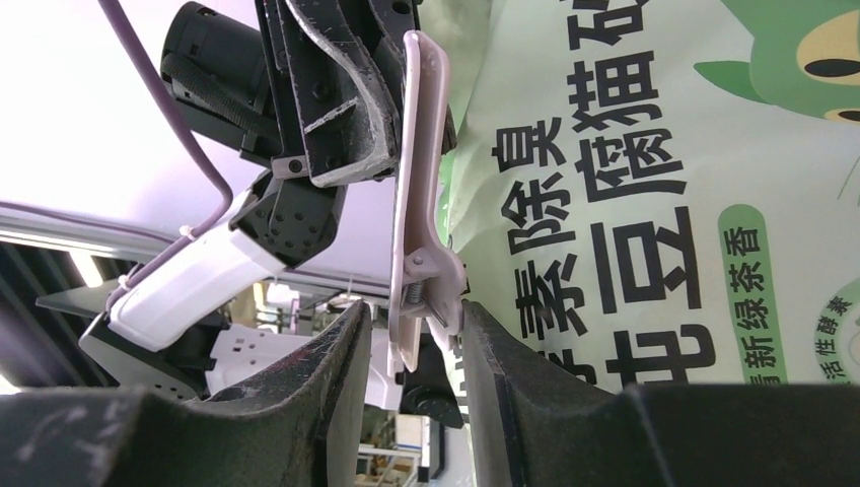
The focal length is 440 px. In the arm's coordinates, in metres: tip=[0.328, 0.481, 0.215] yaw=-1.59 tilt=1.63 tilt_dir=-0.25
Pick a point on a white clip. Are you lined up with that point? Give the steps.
White clip: at (428, 271)
Where the gripper would land if lowered straight down: (418, 306)
Gap right in the picture ≈ 0.016 m
Gap up in the picture ≈ -0.002 m
Picture right, in the arm's axes = (cos(yaw), sin(yaw)) = (cos(-1.59), sin(-1.59)) = (-0.019, -1.000)
Picture up, in the arm's axes = (-sin(yaw), cos(yaw)) = (1.000, -0.019)
Move = gap right × picture right + gap up × picture up = 0.016 × (-0.019, -1.000) + (-0.002) × (1.000, -0.019) = (-0.002, -0.016) m
New position = tip + move = (0.328, 0.481) + (-0.002, -0.016) = (0.326, 0.465) m
Length of the move = √((-0.002)² + (-0.016)²) = 0.016 m
Lined up (within 0.02 m)? 0.016 < 0.02, so yes
